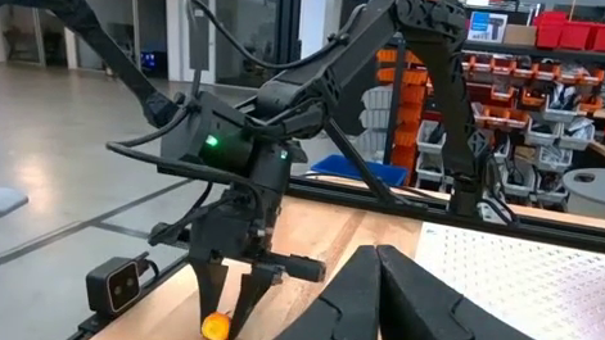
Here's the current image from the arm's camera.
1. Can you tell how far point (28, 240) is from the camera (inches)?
Roughly 90.1 in.
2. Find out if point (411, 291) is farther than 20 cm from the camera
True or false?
False.
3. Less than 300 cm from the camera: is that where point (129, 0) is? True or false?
False.
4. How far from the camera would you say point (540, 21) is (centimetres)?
Roughly 204.7 cm.
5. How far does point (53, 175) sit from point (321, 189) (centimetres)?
Roughly 312.6 cm.
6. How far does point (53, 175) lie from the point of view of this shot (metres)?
Roughly 3.288 m.
